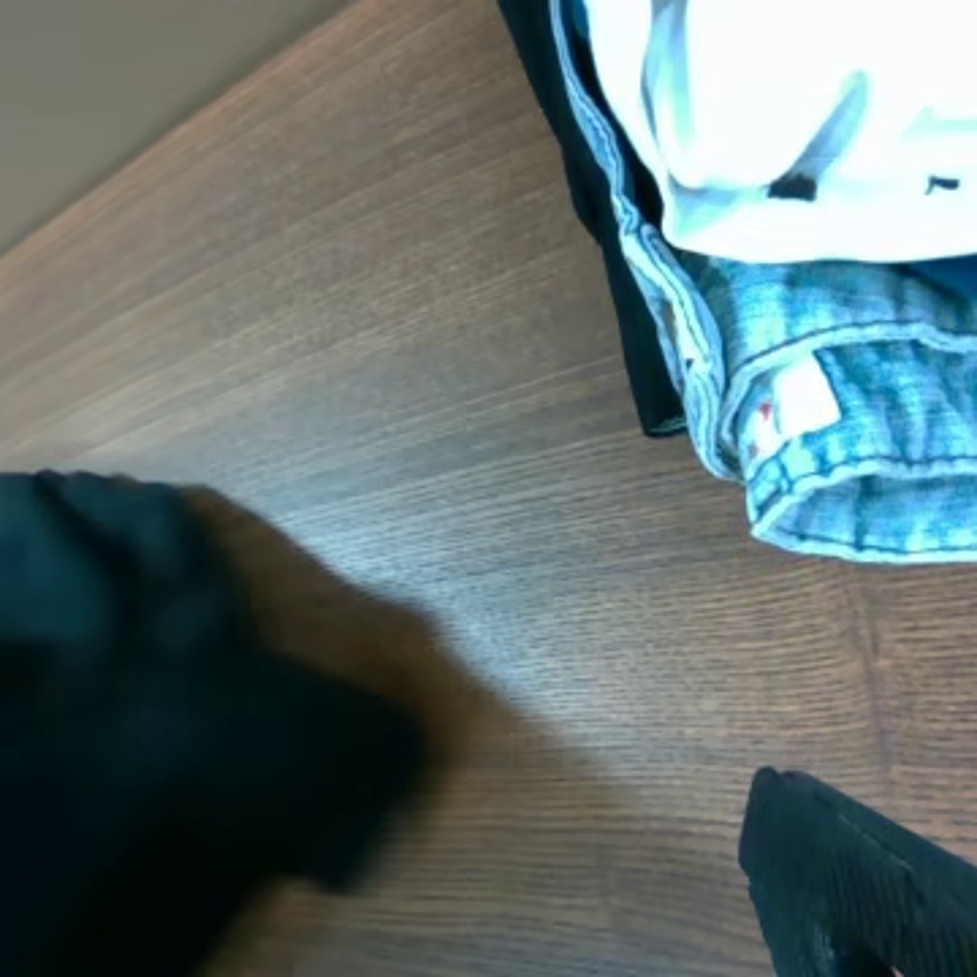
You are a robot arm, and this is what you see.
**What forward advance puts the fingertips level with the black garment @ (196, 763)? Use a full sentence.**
Counting only the direction the gripper points, the black garment @ (196, 763) is ahead of the jaw tips by 0.17m.

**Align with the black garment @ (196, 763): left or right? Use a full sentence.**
To line up with the black garment @ (196, 763), the gripper must shift left.

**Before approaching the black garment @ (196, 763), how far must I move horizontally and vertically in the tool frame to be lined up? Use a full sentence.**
The in-plane displacement from the gripper axis to the black garment @ (196, 763) amounts to 0.06m left and 0.15m down.

